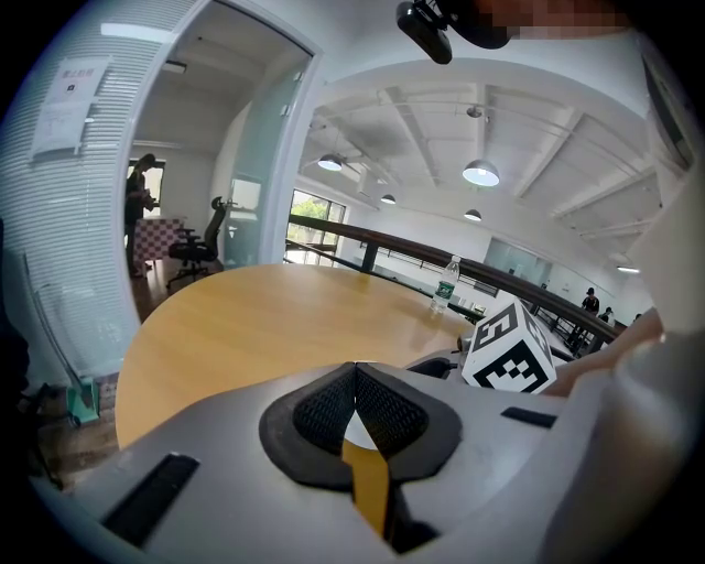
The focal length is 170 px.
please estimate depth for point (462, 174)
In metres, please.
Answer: 3.941 metres
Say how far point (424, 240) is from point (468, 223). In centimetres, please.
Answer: 170.2 centimetres
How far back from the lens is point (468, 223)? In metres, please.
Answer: 4.950 metres
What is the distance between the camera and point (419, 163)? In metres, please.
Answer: 4.015 metres
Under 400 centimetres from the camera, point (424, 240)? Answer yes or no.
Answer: no
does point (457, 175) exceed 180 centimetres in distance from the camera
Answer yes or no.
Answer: yes
